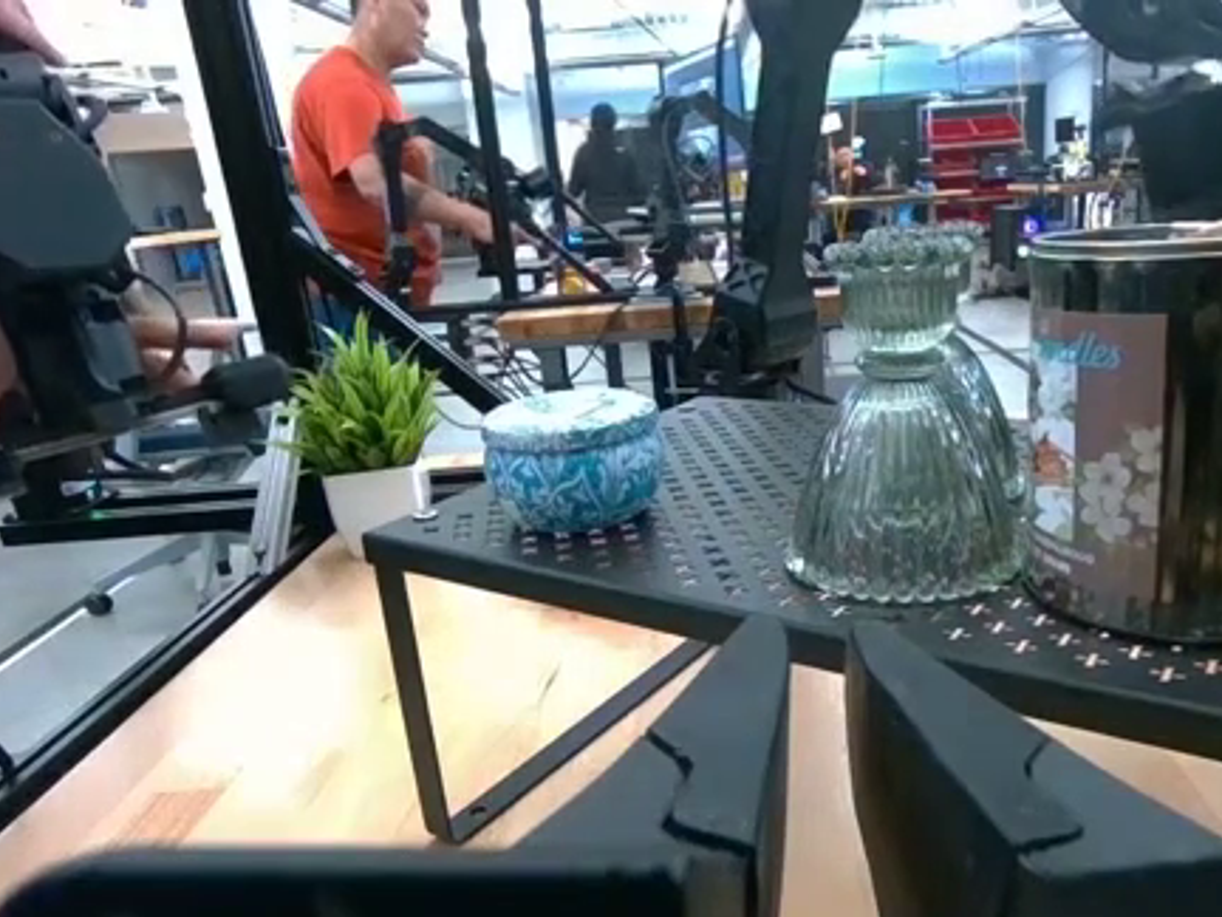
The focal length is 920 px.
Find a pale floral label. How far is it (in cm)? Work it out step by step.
Pixel: (1096, 352)
Endpoints: (1094, 598), (1098, 315)
Span in the image = sqrt((1098 - 1094)^2 + (598 - 315)^2) = 283 px
True span: about 6.7 cm
Depth = focal length * true span / span in the image = 920 * 6.7 / 283 = 21.8 cm
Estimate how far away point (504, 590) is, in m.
0.292
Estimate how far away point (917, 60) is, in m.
3.425
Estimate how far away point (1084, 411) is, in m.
0.208
